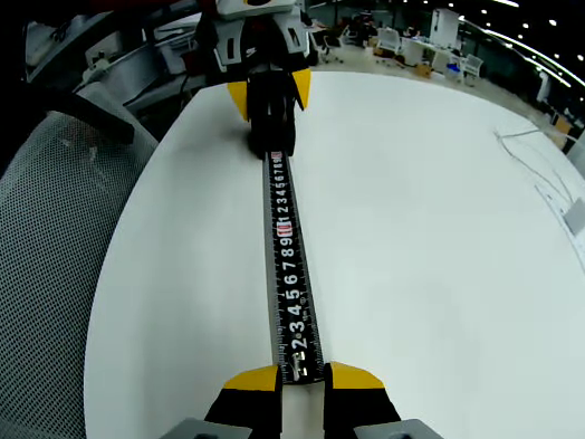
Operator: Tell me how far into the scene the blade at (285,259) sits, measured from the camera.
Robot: Estimated at 15 cm.
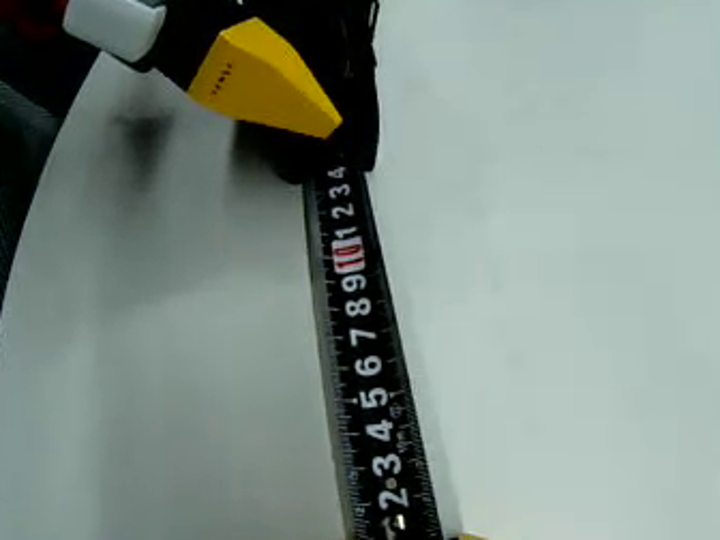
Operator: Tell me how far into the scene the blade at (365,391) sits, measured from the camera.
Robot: Estimated at 12 cm.
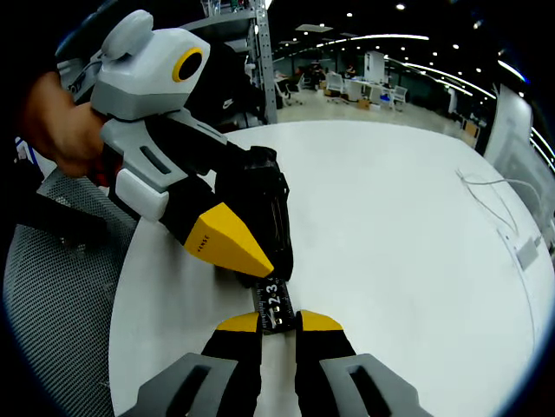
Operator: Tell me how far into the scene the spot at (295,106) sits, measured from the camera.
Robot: Estimated at 300 cm.
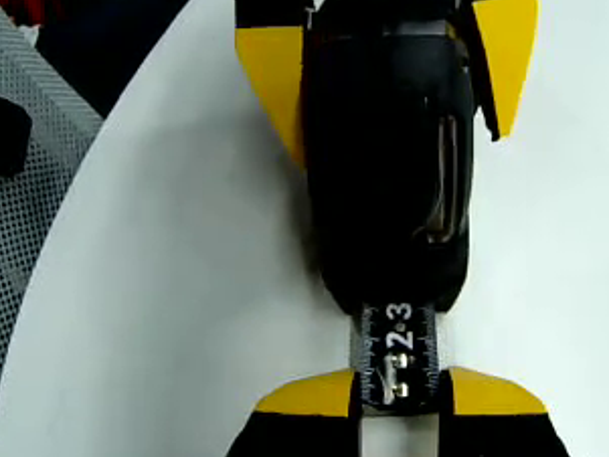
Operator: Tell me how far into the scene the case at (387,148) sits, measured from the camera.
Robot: Estimated at 11 cm.
